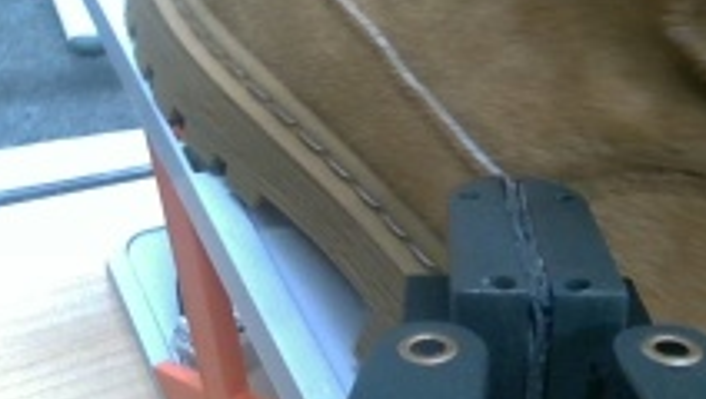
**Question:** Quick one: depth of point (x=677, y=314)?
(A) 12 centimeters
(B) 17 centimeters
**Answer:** A

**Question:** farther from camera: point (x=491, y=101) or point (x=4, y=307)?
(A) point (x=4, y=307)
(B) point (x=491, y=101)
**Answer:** A

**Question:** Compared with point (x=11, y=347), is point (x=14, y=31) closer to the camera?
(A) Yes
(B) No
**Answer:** B

